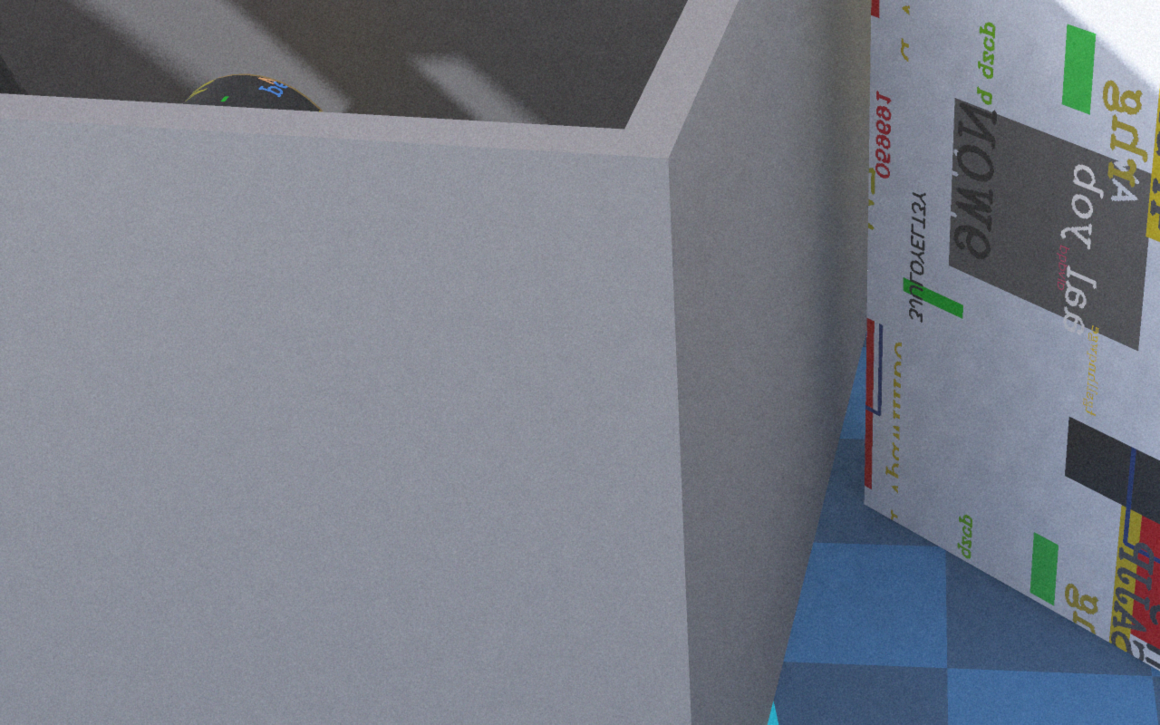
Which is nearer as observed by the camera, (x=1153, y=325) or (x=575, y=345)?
(x=575, y=345)

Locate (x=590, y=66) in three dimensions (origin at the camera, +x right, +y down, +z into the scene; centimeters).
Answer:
(0.3, -8.6, 64.0)

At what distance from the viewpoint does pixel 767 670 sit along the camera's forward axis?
0.457m

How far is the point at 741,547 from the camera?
0.410 metres

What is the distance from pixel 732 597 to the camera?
1.327 feet

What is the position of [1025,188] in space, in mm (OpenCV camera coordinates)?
(90, -35, 445)

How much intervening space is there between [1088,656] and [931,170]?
0.111 meters

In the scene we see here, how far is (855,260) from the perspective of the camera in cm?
55.5

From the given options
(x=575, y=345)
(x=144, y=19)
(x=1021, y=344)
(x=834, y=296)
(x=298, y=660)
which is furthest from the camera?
(x=144, y=19)

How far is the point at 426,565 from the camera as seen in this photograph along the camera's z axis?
0.367 metres

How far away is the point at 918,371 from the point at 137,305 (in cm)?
20.3

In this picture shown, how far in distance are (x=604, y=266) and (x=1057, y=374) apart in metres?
0.164

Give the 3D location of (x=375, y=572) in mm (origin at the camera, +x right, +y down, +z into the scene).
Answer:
(-34, 35, 370)

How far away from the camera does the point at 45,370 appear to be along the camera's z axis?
36.4cm

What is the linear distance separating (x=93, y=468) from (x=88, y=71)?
0.334 meters

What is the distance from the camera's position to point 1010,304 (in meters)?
0.462

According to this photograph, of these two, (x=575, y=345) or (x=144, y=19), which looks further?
(x=144, y=19)

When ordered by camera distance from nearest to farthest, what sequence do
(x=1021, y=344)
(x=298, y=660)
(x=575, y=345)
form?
(x=575, y=345) → (x=298, y=660) → (x=1021, y=344)

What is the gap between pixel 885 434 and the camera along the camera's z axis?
0.511 m

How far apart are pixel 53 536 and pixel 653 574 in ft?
0.350

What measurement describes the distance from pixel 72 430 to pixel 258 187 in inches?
2.49

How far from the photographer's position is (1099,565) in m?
0.472
